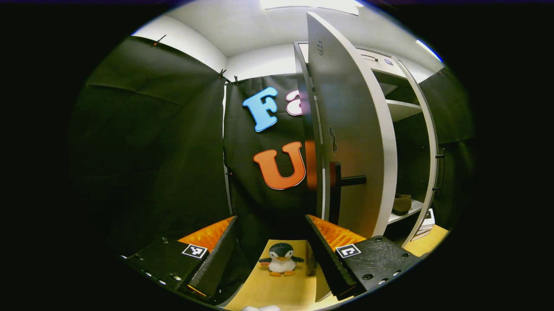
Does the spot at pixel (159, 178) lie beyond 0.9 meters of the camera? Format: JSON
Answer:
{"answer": false}
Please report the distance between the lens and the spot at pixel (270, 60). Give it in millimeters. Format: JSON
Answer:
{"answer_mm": 1272}
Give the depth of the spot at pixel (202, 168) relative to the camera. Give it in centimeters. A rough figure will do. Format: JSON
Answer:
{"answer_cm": 66}
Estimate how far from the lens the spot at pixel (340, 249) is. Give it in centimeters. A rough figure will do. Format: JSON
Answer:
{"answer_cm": 6}
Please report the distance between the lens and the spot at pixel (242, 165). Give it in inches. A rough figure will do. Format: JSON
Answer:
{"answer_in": 34}
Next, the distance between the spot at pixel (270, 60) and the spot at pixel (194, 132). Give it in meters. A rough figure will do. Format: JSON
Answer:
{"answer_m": 1.39}
